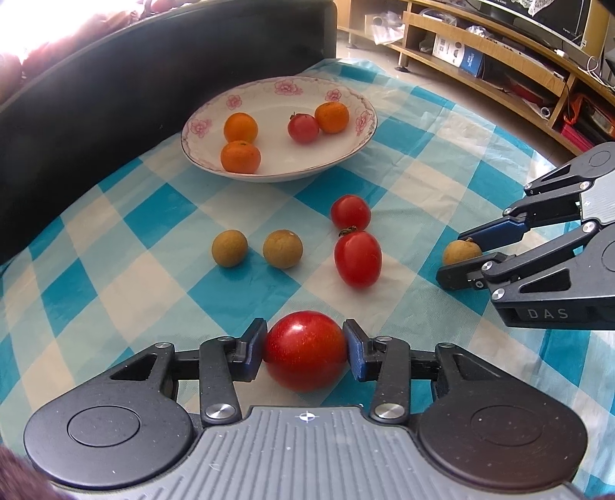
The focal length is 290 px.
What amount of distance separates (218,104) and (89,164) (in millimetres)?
160

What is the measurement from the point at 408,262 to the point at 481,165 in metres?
0.154

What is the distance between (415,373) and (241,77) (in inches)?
14.33

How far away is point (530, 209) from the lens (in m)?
0.137

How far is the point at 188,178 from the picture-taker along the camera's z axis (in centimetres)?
24.7

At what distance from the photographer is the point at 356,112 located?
0.840ft

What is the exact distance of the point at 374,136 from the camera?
0.271 m

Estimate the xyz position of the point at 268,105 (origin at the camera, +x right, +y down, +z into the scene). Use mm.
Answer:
(-43, -173, 290)

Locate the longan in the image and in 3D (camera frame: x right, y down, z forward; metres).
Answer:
(461, 252), at (0.101, -0.004, 0.168)

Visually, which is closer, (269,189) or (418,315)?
(418,315)

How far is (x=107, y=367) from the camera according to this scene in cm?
14.9

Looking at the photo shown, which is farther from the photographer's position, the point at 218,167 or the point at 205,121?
the point at 205,121

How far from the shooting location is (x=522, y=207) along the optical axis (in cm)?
14.2

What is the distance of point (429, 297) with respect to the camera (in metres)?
0.179

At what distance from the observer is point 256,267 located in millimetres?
195

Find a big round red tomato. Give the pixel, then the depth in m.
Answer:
(306, 350), 0.119 m

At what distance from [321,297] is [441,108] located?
0.276 m

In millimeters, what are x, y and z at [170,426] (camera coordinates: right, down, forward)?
(-31, 38, 52)

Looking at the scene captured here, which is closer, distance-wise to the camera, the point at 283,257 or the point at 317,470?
the point at 317,470
